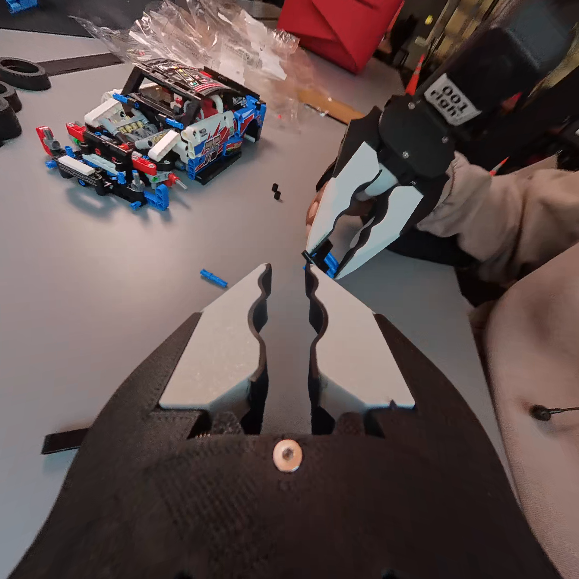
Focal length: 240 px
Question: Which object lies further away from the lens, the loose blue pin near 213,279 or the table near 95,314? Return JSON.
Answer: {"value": "loose blue pin"}

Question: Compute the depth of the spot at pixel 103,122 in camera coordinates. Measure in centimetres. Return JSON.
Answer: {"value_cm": 22.3}

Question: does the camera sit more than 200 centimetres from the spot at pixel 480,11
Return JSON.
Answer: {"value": true}

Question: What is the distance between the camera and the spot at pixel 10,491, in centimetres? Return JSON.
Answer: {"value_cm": 10.9}

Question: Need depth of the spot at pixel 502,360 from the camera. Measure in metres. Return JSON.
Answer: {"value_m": 0.233}

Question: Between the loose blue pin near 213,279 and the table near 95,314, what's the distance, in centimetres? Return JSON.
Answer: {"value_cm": 8.2}

